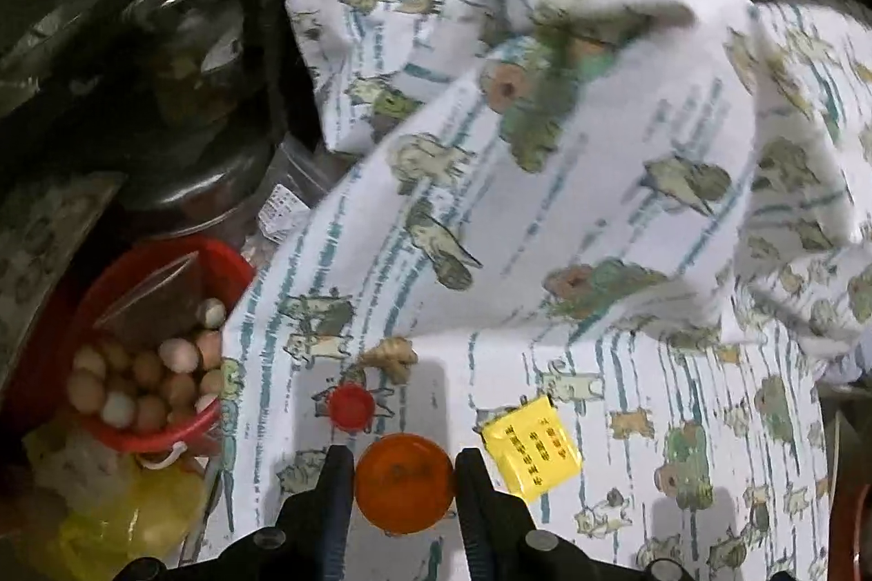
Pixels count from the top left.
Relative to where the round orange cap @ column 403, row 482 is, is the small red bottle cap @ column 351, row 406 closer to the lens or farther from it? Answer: farther
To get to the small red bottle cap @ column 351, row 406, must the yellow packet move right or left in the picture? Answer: left
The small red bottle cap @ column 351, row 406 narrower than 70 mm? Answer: yes
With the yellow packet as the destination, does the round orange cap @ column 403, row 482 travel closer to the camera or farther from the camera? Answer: farther
